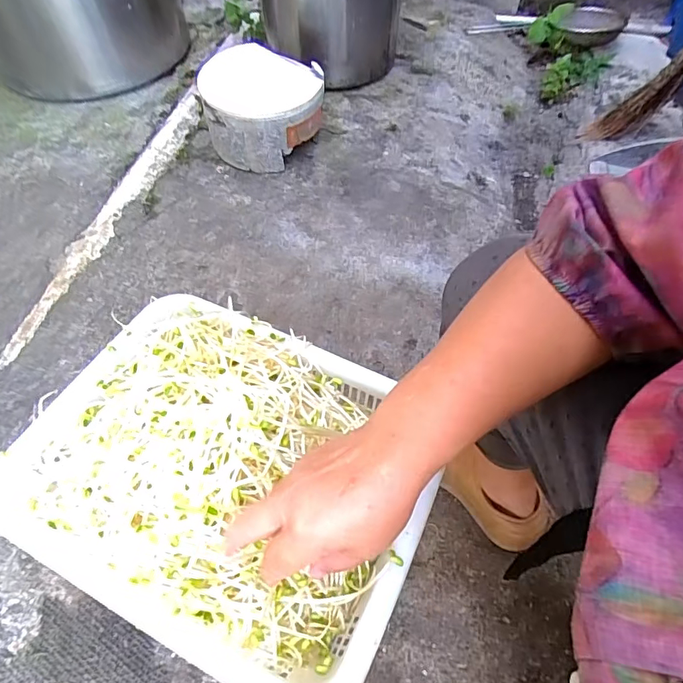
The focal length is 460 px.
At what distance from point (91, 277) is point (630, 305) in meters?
0.982

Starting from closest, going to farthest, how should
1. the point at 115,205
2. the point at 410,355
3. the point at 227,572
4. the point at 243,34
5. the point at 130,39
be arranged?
the point at 227,572
the point at 410,355
the point at 115,205
the point at 130,39
the point at 243,34

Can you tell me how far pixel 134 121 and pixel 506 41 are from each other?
1424 millimetres

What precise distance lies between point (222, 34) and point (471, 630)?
1.924 meters

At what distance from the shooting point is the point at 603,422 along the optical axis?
344 mm

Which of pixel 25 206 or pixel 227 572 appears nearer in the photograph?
pixel 227 572

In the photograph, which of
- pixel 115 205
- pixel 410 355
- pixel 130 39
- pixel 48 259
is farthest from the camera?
pixel 130 39

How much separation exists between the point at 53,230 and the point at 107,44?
69.7 centimetres

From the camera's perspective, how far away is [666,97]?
1.202 meters

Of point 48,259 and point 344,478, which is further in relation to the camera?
point 48,259

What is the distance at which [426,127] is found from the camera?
1.346 metres

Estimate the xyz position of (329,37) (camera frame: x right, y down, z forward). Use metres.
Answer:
(-0.032, -0.850, 1.295)

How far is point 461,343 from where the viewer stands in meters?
0.298

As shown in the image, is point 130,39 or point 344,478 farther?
point 130,39

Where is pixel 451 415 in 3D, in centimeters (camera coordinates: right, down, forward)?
(6.6, 4.4, 27.8)

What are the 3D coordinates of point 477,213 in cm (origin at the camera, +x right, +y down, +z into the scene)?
(34.7, -32.8, 118.4)

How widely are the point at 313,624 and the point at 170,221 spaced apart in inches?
37.09

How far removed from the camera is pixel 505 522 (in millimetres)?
654

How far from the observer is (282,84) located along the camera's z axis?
113.9 cm

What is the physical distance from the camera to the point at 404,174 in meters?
1.209

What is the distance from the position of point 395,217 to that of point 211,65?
0.588 meters

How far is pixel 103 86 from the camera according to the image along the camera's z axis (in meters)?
1.421

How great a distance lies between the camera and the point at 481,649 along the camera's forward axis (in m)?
0.609
